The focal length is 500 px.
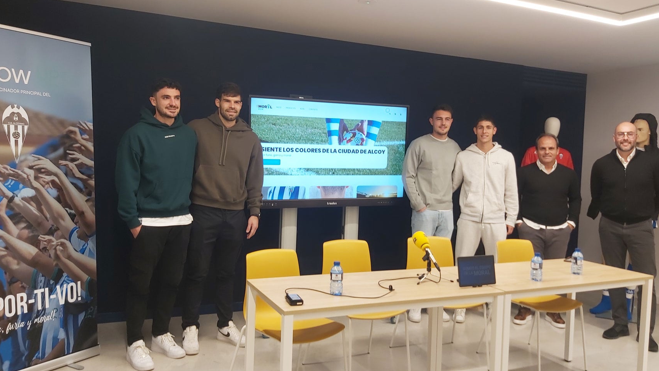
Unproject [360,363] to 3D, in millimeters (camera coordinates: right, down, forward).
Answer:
(223, 1280, 3593)

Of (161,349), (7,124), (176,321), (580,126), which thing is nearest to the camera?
(7,124)

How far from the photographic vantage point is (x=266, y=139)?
13.9 feet

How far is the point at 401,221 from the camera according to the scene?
17.7ft

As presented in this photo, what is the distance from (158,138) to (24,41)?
0.97 metres

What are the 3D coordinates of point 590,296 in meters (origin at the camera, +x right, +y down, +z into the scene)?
(2.91, 1.23, 5.56)

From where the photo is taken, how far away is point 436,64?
543cm

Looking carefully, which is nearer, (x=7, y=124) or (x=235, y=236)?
(x=7, y=124)

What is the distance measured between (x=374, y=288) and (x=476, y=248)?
2226 millimetres

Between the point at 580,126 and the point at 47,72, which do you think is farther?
the point at 580,126

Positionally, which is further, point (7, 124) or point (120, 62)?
point (120, 62)

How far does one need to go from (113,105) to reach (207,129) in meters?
0.95

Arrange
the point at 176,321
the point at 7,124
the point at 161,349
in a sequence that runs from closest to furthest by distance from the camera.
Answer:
1. the point at 7,124
2. the point at 161,349
3. the point at 176,321

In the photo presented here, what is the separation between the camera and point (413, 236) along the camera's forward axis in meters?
2.90

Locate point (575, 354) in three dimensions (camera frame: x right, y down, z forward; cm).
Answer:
(192, 132, 389)

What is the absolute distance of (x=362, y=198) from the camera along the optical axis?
15.3ft

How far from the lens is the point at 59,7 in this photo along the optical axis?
390 cm

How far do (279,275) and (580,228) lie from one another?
4.78m

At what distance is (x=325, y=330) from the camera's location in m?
2.83

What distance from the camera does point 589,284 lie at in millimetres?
2988

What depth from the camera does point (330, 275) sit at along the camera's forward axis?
286 centimetres

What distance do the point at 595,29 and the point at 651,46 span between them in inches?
40.5

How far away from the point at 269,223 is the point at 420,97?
211 cm
